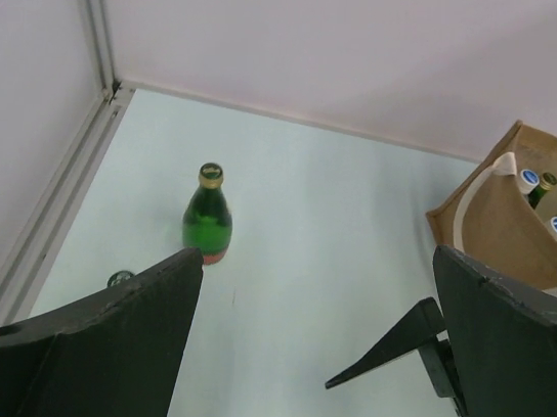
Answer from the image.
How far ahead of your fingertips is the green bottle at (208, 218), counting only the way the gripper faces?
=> 22.4 cm
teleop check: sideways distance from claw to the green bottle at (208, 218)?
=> 13.9 cm left
